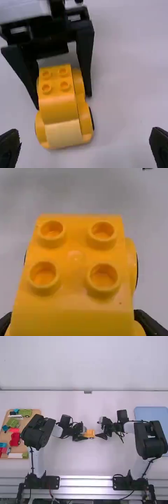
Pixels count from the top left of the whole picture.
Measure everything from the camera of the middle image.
[request] Estimate the bare studs at (103, 277)'s real width, not how big it looks in the image.
1: 2.5 centimeters
2: 1.2 centimeters
[reply] 2
